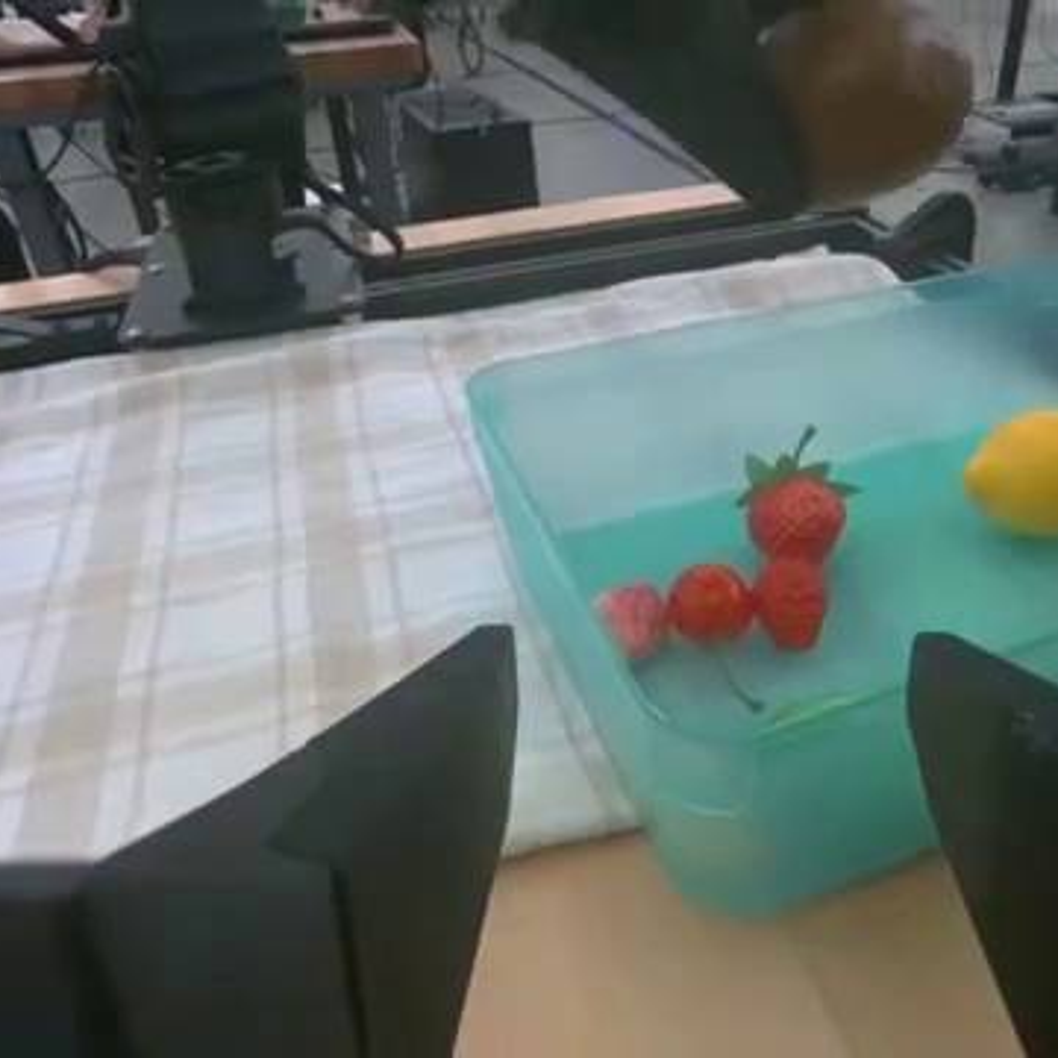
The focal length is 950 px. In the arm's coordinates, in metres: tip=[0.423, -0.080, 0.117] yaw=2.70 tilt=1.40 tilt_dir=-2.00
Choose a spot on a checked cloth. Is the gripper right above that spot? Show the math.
Checked cloth: pixel (198, 592)
Going straight down, the gripper lands: below the picture
Gap right in the picture ≈ -0.171 m
Gap up in the picture ≈ 0.191 m
Picture right, in the arm's axes = (cos(yaw), sin(yaw)) = (cos(2.70), sin(2.70)) = (-0.904, 0.427)
Picture up, in the arm's axes = (-sin(yaw), cos(yaw)) = (-0.427, -0.904)
Move = gap right × picture right + gap up × picture up = -0.171 × (-0.904, 0.427) + 0.191 × (-0.427, -0.904) = (0.073, -0.246) m
Goal = tip + move = (0.423, -0.080) + (0.073, -0.246) = (0.496, -0.326) m
Length of the move = √(0.073² + (-0.246)²) = 0.257 m
Lined up (within 0.02 m)? 0.257 ≥ 0.02, so no
